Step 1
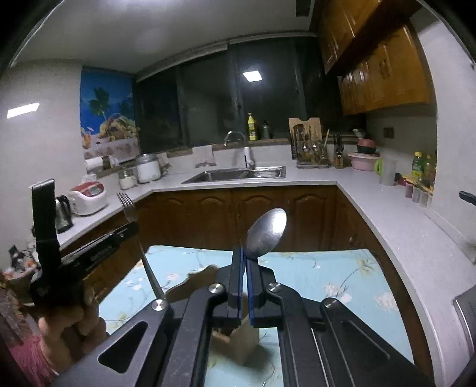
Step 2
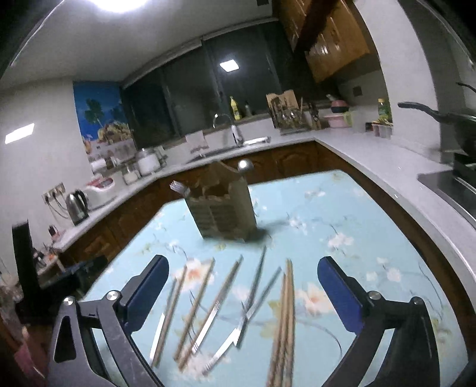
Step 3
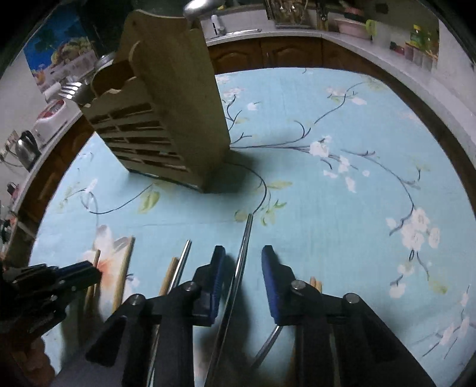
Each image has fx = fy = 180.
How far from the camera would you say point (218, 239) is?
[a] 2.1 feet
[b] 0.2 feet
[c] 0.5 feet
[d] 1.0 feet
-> c
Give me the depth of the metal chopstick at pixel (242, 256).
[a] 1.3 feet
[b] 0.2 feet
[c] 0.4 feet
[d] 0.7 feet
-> c
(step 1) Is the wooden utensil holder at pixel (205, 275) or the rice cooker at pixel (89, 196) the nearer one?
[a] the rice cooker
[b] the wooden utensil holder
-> b
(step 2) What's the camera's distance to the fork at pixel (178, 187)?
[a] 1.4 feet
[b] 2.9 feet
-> a
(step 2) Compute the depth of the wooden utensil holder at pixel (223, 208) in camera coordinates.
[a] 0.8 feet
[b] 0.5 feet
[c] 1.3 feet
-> c
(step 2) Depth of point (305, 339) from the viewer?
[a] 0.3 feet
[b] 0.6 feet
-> b
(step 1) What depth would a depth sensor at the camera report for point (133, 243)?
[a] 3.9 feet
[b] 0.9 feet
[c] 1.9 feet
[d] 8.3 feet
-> a
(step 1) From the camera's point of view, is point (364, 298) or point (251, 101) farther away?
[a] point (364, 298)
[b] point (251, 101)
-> b
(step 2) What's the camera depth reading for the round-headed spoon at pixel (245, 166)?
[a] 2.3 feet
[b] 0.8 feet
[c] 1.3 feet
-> c
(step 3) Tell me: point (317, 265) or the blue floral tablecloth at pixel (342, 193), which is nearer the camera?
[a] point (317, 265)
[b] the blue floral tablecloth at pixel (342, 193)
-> a
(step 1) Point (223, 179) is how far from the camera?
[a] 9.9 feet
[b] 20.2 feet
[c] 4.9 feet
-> c
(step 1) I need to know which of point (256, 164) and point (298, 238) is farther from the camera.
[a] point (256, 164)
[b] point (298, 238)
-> a
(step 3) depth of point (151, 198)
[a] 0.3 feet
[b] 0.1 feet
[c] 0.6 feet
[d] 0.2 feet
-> c
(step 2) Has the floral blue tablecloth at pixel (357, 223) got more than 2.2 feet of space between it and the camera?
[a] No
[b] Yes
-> a
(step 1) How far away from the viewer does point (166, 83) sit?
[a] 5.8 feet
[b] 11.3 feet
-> a
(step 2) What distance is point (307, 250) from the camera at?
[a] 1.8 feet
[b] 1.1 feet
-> b
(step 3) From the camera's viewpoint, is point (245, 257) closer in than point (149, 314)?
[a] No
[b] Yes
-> a
